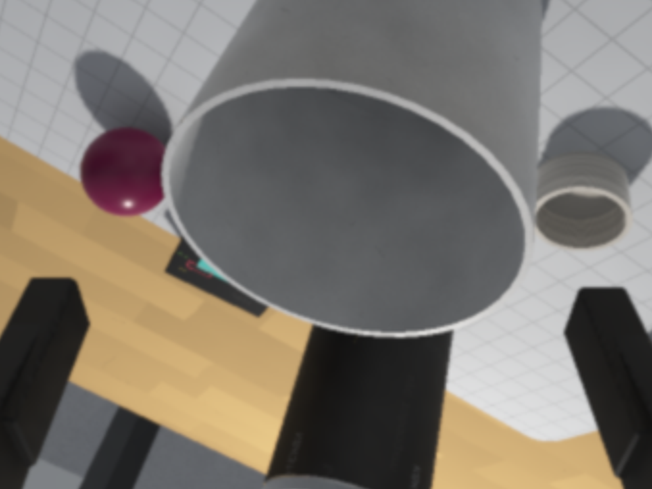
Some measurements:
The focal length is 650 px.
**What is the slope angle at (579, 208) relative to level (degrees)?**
1

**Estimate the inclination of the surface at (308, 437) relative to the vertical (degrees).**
0

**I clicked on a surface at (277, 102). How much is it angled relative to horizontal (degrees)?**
89

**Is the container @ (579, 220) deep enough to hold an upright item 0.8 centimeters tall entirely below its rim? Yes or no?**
yes

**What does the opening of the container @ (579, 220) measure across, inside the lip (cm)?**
3.2

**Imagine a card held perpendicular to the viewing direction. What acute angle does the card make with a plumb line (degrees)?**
37

